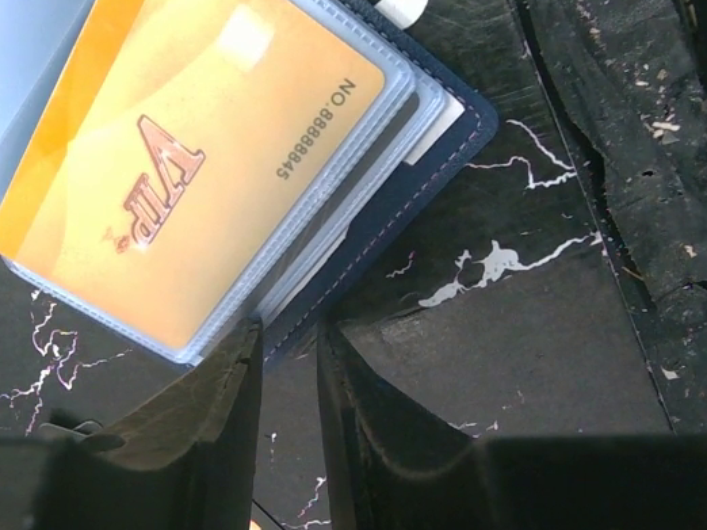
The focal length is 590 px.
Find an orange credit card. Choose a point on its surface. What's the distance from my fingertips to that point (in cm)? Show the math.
Where the fingertips would meet: at (286, 334), depth ≈ 14.9 cm
Orange credit card: at (211, 96), depth ≈ 11.7 cm
Ahead = object depth − fingertip depth = 11.7 − 14.9 = -3.2 cm
Right of the fingertips ≈ -1.4 cm
Down from the fingertips ≈ -5.1 cm
Straight-line distance = √(ahead² + right² + down²) = √((-3.2)² + (-1.4)² + (-5.1)²) = 6.2 cm
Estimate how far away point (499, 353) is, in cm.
15.2
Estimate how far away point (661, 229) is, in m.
0.143
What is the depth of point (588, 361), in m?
0.150
